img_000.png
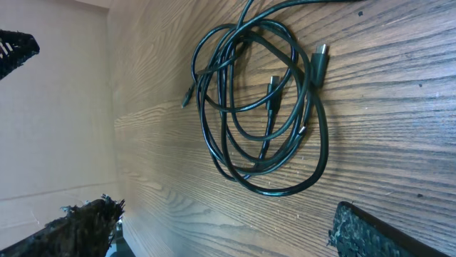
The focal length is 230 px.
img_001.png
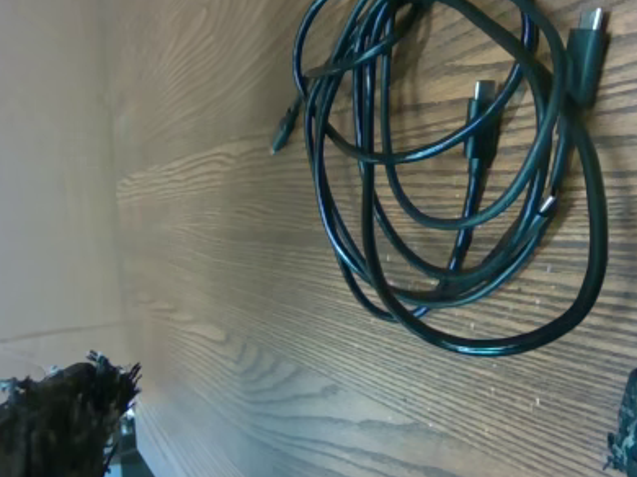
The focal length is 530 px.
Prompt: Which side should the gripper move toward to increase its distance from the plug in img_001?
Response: left

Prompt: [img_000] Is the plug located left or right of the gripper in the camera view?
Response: right

